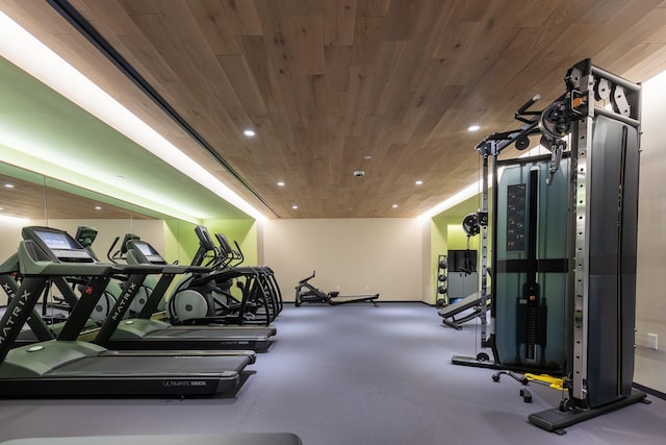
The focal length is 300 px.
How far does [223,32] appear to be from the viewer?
5.92ft

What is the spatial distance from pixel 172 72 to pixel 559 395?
14.2 ft

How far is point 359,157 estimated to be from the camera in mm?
3986

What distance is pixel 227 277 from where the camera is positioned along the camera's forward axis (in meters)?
5.42

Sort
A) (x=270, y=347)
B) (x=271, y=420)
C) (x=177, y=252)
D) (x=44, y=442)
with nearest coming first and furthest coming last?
(x=44, y=442)
(x=271, y=420)
(x=270, y=347)
(x=177, y=252)

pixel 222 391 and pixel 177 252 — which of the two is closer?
pixel 222 391

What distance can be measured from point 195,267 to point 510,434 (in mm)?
4124

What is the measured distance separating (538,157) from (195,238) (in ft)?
24.7

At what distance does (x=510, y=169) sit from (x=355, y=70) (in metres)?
1.93

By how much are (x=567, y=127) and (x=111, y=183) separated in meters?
6.16

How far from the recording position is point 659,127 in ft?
8.95

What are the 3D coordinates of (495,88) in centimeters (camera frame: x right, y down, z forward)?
(131, -108, 242)

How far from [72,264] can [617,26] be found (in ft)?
14.6

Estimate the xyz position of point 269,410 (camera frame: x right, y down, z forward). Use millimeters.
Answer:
(-543, 1591, 2564)

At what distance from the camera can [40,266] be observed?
2660 millimetres

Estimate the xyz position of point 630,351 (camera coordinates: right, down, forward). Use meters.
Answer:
(2.31, 1.00, 2.34)

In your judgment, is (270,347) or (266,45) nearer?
(266,45)

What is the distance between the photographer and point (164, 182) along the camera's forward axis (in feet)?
15.8

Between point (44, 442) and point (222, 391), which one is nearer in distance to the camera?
point (44, 442)

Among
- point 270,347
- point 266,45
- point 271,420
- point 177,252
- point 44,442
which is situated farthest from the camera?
point 177,252

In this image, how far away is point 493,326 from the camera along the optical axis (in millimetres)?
3045

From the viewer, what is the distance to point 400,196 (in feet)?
21.1

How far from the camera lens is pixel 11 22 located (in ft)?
6.02
